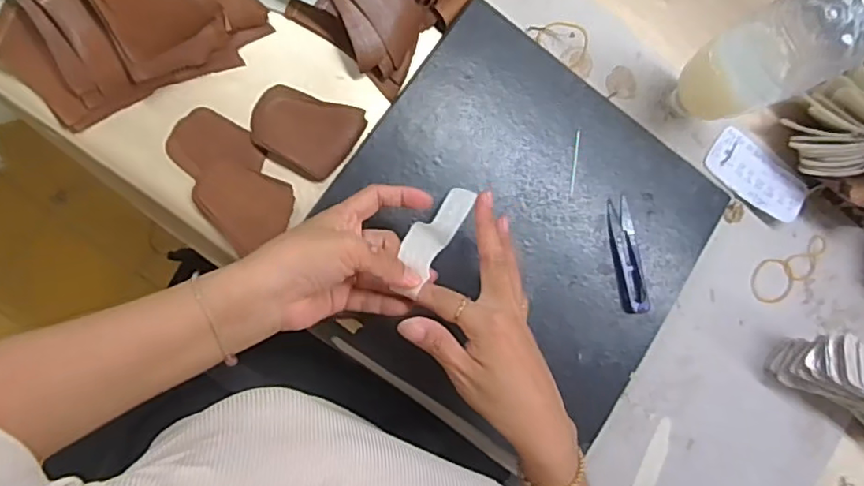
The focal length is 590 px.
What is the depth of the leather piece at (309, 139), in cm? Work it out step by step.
Opposite edges: (252, 111), (357, 142)
Actual size ≈ 9.3 cm
Size in the image = √((357 - 252)² + (142 - 111)²) = 109 px
Depth = focal length · actual size / size in the image = 590 · 9.3 / 109 = 50.3 cm
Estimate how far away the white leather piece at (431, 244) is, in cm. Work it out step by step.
Opposite edges: (460, 188), (397, 291)
Actual size ≈ 9.2 cm
Size in the image = √((460 - 397)² + (291 - 188)²) = 121 px
Depth = focal length · actual size / size in the image = 590 · 9.2 / 121 = 44.9 cm
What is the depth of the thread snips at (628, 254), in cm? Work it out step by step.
Opposite edges: (609, 199), (633, 314)
Actual size ≈ 10.4 cm
Size in the image = √((633 - 609)² + (314 - 199)²) = 117 px
Depth = focal length · actual size / size in the image = 590 · 10.4 / 117 = 52.4 cm
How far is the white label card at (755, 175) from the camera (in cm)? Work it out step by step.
Opposite edges: (713, 142), (800, 211)
Actual size ≈ 10.8 cm
Size in the image = √((800 - 713)² + (211 - 142)²) = 111 px
Depth = focal length · actual size / size in the image = 590 · 10.8 / 111 = 57.4 cm
